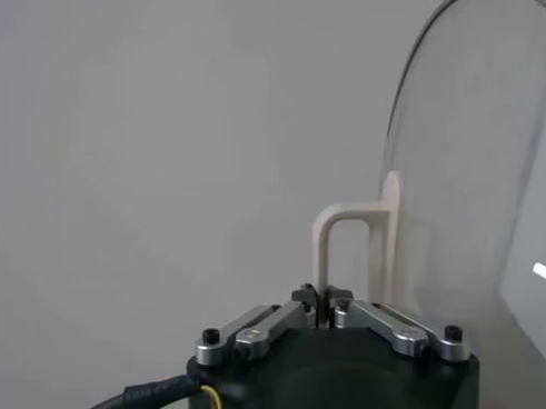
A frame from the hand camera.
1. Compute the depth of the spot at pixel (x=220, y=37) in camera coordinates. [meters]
About 0.518 meters from the camera.
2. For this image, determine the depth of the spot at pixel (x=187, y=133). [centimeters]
Depth: 57.4 centimeters.
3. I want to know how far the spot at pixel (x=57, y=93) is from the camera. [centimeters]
Roughly 58.1 centimeters from the viewpoint.
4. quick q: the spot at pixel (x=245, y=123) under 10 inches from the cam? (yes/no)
No.
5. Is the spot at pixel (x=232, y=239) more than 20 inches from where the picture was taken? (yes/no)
Yes.
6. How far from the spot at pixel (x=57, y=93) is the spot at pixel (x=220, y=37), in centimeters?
27.1 centimeters or so.
